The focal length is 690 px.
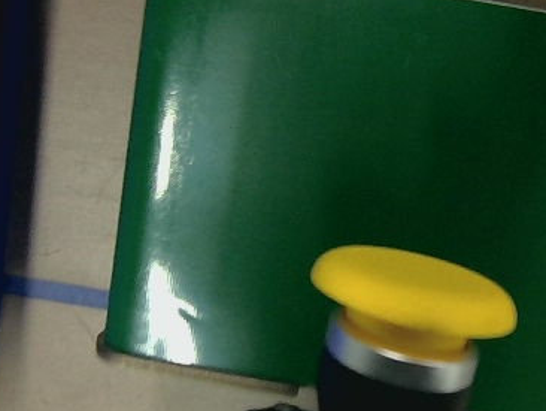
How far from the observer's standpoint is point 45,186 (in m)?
0.34

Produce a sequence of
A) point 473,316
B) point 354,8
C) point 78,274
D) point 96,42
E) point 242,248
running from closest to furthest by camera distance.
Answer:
point 473,316, point 354,8, point 242,248, point 96,42, point 78,274

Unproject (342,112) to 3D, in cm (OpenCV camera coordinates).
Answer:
(2.5, -3.3, 24.9)

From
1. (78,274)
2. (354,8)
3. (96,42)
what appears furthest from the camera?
(78,274)

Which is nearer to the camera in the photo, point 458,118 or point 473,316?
point 473,316

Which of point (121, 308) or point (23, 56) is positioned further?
point (23, 56)

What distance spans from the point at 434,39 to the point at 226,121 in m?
0.08

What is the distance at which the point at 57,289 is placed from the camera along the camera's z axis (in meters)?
0.35

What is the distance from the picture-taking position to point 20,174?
1.103 feet

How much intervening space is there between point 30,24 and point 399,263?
23.5cm

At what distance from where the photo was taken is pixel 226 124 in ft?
0.83

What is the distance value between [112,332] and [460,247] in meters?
0.14

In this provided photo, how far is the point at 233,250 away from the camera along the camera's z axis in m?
0.26

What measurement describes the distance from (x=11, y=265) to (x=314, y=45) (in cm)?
19.4

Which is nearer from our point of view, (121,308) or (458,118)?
(458,118)

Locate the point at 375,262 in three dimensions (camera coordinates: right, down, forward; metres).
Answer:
(0.023, 0.013, 0.158)

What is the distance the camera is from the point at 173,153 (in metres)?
0.26

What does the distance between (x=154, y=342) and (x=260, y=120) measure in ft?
0.31

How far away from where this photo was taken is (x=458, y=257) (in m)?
0.26

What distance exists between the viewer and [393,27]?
9.50 inches

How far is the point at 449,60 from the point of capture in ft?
0.79

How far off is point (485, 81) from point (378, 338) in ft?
0.43

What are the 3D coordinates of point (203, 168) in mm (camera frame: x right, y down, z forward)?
(-25, -14, 257)
